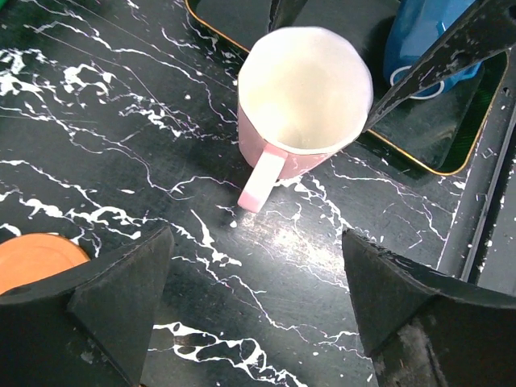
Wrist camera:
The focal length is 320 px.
1. After the wrist spins the camera half a turn around its viewing axis, where would the light blue cup near (422, 20) be relative to the pink cup near (305, 84): left or right?
left
2. Would you agree or disagree that, from the camera's view, the light blue cup near (422, 20) is not on the gripper's left?
agree
